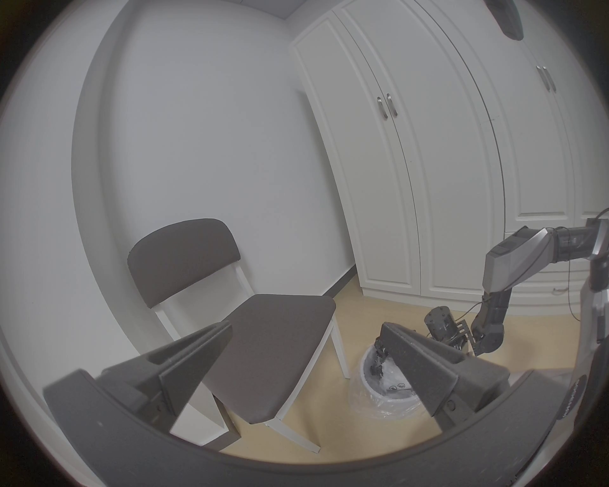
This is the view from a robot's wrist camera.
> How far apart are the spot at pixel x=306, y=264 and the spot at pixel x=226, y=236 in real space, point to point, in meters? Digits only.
0.560
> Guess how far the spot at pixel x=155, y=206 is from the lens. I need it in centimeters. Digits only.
49.0
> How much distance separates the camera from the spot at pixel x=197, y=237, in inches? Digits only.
19.8
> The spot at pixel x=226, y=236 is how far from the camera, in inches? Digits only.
23.7
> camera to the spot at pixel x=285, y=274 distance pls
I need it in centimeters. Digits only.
92.6
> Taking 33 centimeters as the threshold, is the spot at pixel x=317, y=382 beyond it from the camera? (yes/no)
yes
